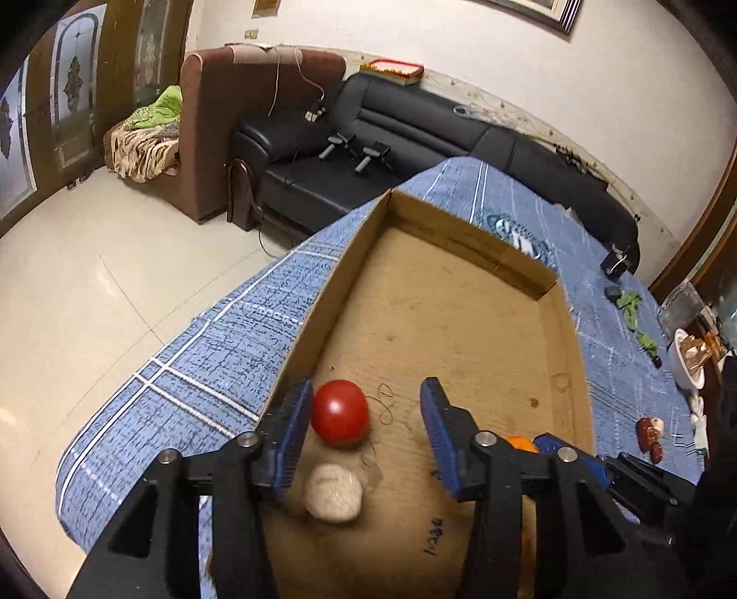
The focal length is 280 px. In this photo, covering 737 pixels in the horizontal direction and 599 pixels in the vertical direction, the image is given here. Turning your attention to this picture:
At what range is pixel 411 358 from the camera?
0.19 m

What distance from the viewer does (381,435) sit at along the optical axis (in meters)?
0.15

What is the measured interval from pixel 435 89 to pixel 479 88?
0.25 metres

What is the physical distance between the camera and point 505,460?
0.07 meters

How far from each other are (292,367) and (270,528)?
83 mm

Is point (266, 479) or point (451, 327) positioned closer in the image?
point (266, 479)

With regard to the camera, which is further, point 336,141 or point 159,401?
point 336,141

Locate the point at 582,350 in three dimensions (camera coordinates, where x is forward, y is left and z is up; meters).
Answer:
(0.261, -0.255, -0.048)

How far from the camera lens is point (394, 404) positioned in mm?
162

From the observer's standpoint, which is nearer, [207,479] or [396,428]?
[207,479]

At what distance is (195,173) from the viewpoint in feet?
3.44

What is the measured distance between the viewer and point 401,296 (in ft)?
0.72

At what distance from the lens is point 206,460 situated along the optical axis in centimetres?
7.1

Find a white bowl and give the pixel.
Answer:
(687, 364)

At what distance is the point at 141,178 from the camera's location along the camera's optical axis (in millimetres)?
1207

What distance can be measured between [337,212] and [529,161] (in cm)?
92.7

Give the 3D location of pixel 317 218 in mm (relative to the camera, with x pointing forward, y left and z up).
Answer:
(1055, 195, 356)

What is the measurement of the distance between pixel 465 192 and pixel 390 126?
1066 mm

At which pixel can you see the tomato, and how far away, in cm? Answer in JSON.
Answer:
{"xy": [340, 413], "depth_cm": 12.4}
